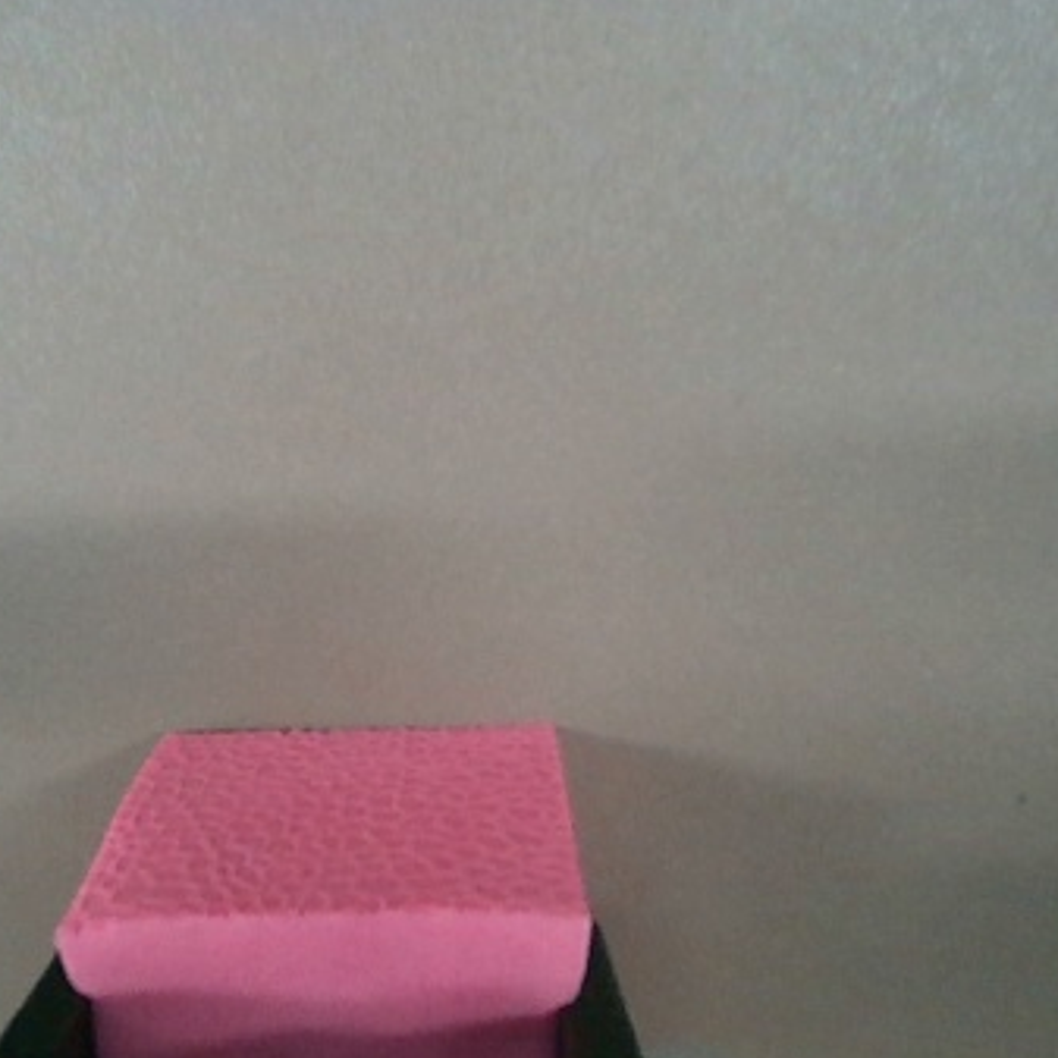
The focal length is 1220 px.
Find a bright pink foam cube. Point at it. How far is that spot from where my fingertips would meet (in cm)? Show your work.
Where the fingertips would meet: at (338, 1016), depth ≈ 16.4 cm
Bright pink foam cube: at (324, 933), depth ≈ 12.6 cm
Ahead = object depth − fingertip depth = 12.6 − 16.4 = -3.8 cm
Right of the fingertips ≈ 0.1 cm
Down from the fingertips ≈ -2.3 cm
Straight-line distance = √(ahead² + right² + down²) = √((-3.8)² + 0.1² + (-2.3)²) = 4.4 cm
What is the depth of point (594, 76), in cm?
16.4
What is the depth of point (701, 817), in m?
0.182
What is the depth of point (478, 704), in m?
0.182
